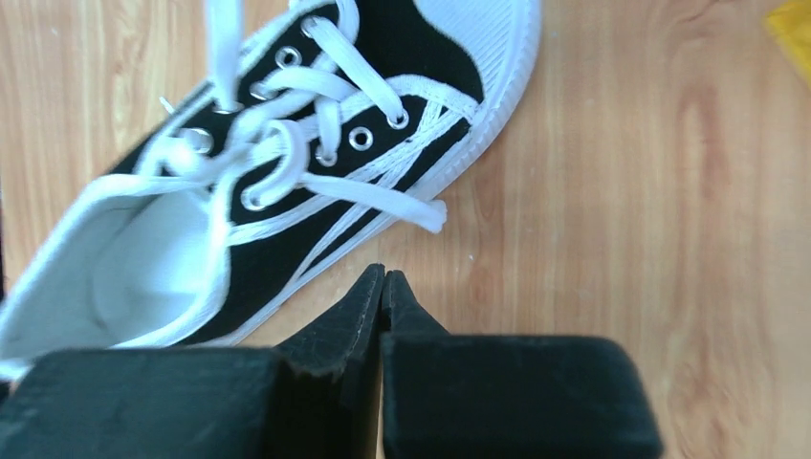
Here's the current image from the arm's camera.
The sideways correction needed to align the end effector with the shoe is 0.014 meters left.
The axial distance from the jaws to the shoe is 0.045 meters.
